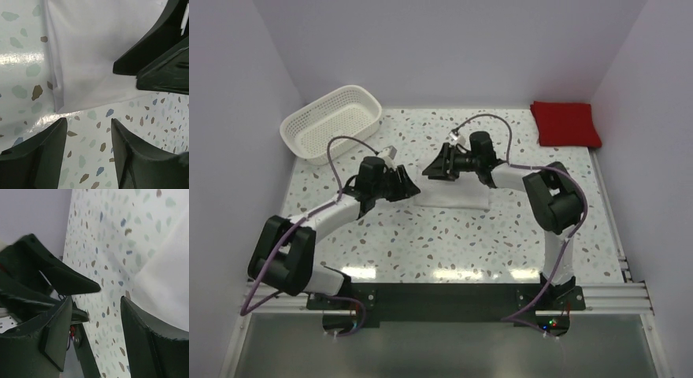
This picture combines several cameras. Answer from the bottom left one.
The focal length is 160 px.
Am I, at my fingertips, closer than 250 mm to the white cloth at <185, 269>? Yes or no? Yes.
